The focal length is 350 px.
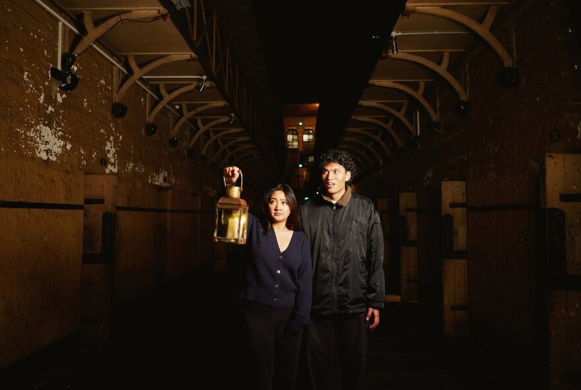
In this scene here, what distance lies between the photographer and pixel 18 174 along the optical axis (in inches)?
130

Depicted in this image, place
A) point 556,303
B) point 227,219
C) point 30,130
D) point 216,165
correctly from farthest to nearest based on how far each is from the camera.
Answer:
point 216,165 → point 30,130 → point 556,303 → point 227,219

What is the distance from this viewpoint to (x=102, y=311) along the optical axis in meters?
4.09

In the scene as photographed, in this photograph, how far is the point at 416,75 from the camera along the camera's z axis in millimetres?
5449

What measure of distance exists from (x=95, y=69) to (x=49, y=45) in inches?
36.5

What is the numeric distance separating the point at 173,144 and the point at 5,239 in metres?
4.60

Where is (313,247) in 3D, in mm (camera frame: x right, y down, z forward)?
(176, 395, 2643)

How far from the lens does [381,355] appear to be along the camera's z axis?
13.6 feet

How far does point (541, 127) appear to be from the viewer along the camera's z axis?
337cm

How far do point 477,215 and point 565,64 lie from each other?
2.14 metres

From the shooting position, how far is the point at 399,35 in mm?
4285

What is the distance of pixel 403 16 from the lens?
12.4 ft

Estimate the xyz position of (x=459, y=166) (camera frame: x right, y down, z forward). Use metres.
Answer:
(2.49, -0.42, 5.18)

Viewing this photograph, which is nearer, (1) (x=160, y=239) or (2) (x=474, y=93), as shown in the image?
(2) (x=474, y=93)

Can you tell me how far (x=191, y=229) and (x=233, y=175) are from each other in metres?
7.85

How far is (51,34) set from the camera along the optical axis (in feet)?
12.3

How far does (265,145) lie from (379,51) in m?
10.2

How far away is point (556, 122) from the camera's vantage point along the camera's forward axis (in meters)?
3.14

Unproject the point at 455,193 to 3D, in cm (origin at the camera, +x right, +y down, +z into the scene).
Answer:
(227, -2, 484)

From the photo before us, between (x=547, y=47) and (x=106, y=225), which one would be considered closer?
(x=547, y=47)

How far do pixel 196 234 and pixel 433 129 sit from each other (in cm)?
684

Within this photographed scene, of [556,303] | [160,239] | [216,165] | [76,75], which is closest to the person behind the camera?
[556,303]

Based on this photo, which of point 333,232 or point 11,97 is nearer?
point 333,232
